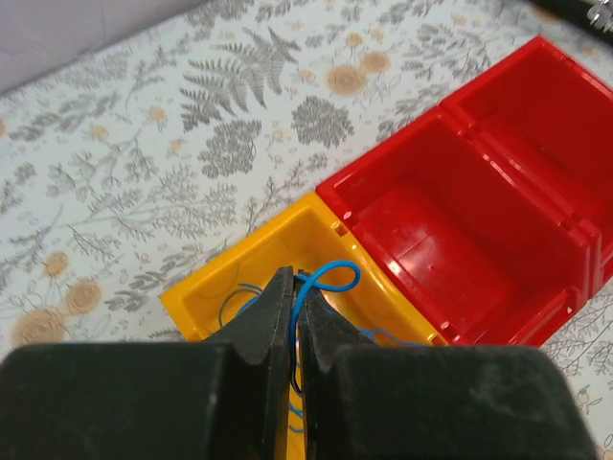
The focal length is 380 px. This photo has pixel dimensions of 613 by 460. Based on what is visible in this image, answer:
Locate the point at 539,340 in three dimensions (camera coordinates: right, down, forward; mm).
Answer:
(169, 75, 261)

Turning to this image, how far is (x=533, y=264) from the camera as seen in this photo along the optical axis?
28.2 centimetres

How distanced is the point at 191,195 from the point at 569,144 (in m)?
0.343

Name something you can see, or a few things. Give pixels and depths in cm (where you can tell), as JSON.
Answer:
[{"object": "blue cable", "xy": [330, 278]}, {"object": "yellow bin", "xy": [196, 297], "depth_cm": 23.5}]

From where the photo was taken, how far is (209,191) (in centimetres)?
33.9

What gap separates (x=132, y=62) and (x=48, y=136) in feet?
0.374

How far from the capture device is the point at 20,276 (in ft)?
1.010

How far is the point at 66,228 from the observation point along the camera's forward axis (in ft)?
1.062

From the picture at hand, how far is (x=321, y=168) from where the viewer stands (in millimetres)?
349

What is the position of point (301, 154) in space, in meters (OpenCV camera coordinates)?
(0.002, -0.074, 0.354)

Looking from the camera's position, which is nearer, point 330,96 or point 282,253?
point 282,253

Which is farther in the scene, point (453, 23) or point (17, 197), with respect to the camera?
point (453, 23)

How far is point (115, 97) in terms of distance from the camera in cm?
37.5

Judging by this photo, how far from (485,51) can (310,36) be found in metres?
0.191

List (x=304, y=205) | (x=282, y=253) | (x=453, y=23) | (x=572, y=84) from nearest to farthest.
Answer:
(x=304, y=205) < (x=282, y=253) < (x=572, y=84) < (x=453, y=23)

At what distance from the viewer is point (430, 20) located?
420 mm

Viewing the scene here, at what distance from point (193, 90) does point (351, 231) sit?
243 mm

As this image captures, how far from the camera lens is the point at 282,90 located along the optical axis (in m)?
0.381
